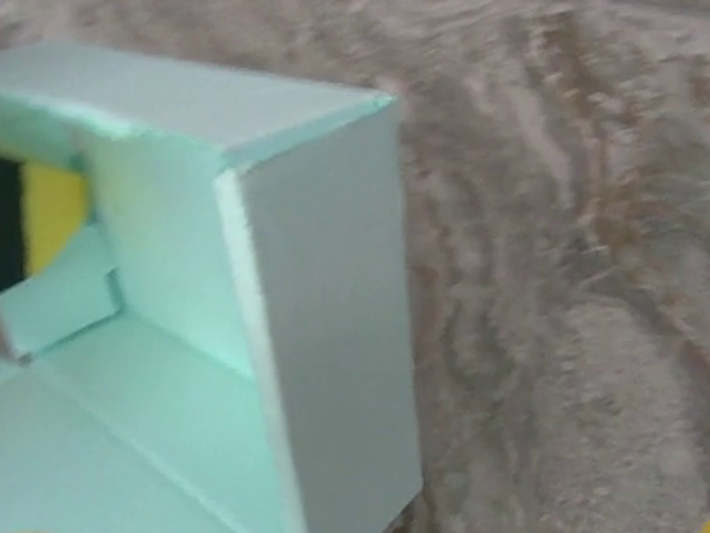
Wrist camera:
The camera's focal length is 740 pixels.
What's the difference between how far point x=398, y=95 is and how far point x=268, y=292 is from the camera?
Options: 21.9 cm | 35.1 cm
Answer:
21.9 cm
What is the depth separation between point x=518, y=422 and point x=445, y=225, the farther of the two?
Options: 4.9 cm | 1.0 cm | 2.9 cm | 1.7 cm
Answer:
4.9 cm
Point x=697, y=396 is how far from point x=518, y=422?
Options: 3.0 cm | 6.2 cm
Answer:
6.2 cm
I'd like to know the distance between point x=533, y=484 and point x=66, y=219.
Options: 28.0 cm | 17.7 cm
Answer:
17.7 cm
distance from camera to point x=66, y=219?
Options: 24.0 cm | 50.5 cm | 5.4 cm | 11.4 cm
Answer:
24.0 cm
How far off is point x=268, y=292 from point x=445, y=225?
Options: 10.1 cm | 18.5 cm
Answer:
18.5 cm
Would you say point x=533, y=484 sits under 60 cm away from the camera?
Options: No | Yes
Answer:
Yes
Where along the depth axis is point x=697, y=396, counting from the camera?
Options: 14.2 cm | 24.9 cm
Answer:
24.9 cm
